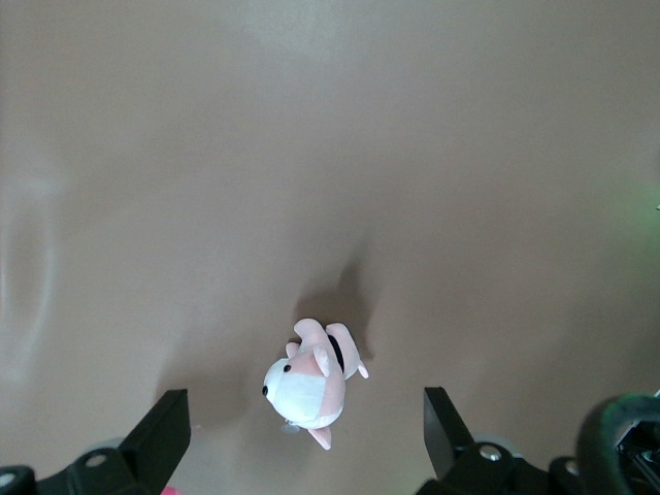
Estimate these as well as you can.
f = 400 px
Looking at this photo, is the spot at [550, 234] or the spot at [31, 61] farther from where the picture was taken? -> spot at [550, 234]
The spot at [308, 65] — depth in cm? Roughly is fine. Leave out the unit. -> 53
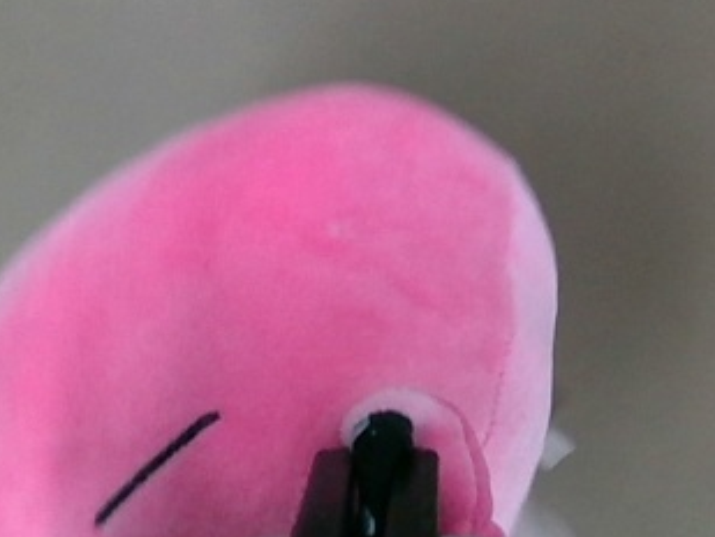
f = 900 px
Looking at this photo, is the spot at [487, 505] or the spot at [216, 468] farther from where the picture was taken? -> spot at [216, 468]
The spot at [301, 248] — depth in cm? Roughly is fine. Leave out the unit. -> 20
